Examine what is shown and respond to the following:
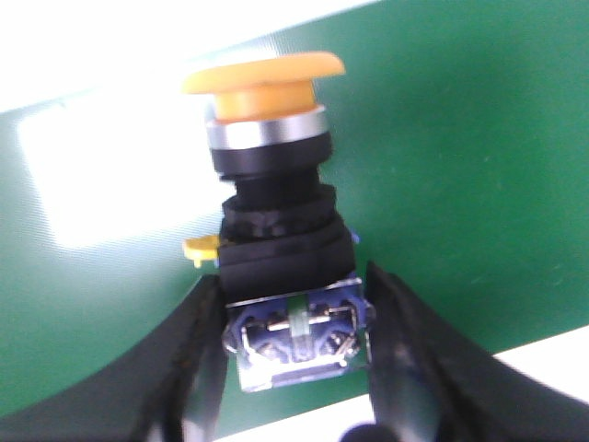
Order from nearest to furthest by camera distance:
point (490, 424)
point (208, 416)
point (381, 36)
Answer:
1. point (490, 424)
2. point (208, 416)
3. point (381, 36)

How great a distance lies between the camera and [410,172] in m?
0.18

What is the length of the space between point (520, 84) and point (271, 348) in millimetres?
138

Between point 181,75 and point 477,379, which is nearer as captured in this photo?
point 477,379

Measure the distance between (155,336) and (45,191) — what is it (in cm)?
11.9

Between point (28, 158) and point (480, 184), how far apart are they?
177 mm

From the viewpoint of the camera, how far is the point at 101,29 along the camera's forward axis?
0.17 metres

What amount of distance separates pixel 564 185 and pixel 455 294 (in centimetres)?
6.0

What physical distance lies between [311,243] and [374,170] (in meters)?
0.07

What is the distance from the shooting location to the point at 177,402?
0.243 ft

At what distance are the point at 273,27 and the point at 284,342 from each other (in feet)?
0.39

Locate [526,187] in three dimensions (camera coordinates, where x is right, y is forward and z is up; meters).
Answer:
(0.091, 0.179, 0.005)

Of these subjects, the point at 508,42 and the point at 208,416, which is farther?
the point at 508,42

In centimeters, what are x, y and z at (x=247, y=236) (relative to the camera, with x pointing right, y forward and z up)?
(-1.2, 11.5, -0.9)

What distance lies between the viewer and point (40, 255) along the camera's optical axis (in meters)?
0.18

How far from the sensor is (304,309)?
0.12m

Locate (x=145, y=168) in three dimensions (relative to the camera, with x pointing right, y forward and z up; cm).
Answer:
(-5.9, 17.9, 1.3)

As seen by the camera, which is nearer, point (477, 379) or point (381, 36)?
point (477, 379)

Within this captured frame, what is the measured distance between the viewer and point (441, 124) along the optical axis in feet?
0.58

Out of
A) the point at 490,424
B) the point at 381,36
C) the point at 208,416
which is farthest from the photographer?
the point at 381,36

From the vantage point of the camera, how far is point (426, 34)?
6.80 inches

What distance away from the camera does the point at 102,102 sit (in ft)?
0.58

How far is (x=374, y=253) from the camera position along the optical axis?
0.18 m
